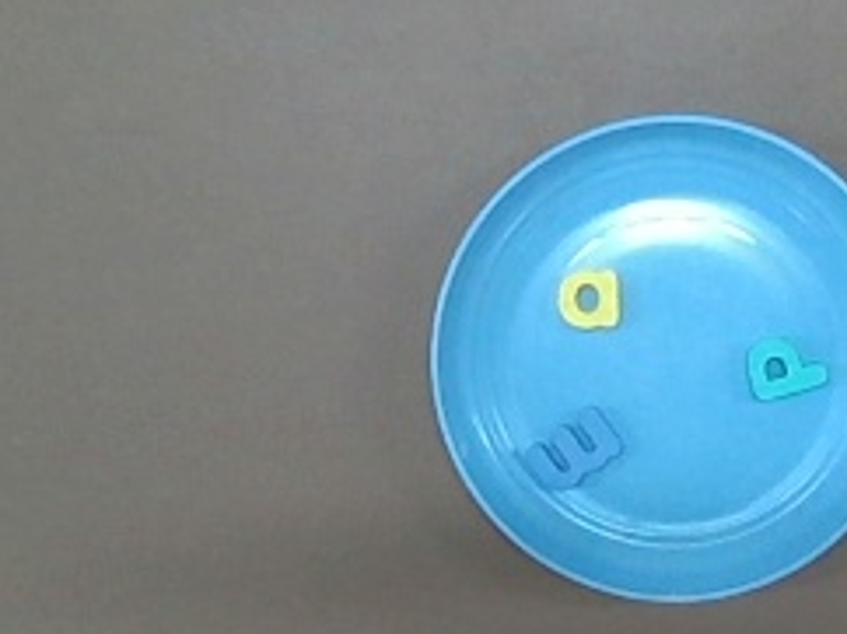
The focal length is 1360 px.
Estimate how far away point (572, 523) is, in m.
0.568
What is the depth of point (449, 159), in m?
0.561
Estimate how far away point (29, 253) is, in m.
0.564
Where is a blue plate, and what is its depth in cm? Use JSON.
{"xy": [680, 362], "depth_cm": 56.7}
